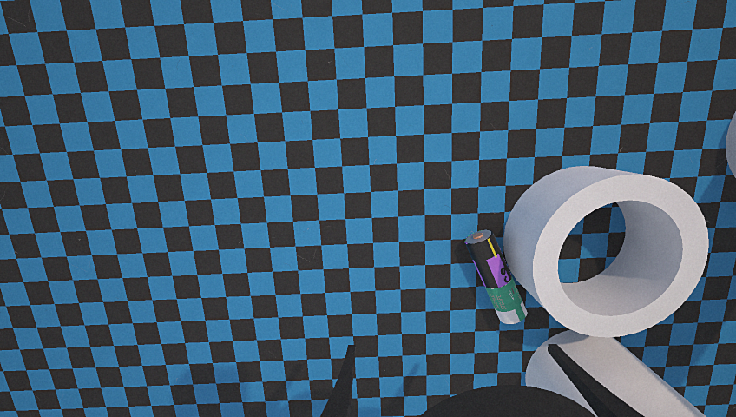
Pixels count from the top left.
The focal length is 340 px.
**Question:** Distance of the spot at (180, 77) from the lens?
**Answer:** 23.4 cm

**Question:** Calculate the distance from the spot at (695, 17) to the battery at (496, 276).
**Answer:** 21.4 cm

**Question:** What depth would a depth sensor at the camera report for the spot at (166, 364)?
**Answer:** 28.5 cm

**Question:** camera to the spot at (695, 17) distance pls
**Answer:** 22.4 cm

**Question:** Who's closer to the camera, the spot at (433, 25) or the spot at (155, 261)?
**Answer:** the spot at (433, 25)

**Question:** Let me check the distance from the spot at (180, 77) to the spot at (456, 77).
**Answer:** 18.9 cm

